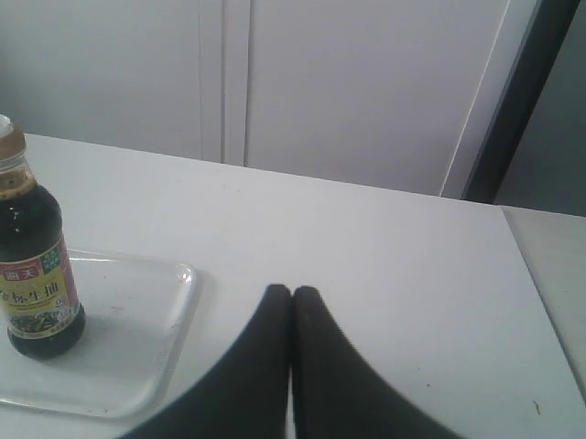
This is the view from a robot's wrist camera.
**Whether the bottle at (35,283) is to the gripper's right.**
No.

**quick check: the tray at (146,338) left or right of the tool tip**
That's left.

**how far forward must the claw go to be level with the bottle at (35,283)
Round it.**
Close to 23cm.

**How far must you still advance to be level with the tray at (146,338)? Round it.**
About 29cm, forward only.

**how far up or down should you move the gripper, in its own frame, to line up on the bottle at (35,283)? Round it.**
Move the gripper 13cm down.

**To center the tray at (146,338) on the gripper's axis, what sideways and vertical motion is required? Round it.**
It's 15cm left and 23cm down.

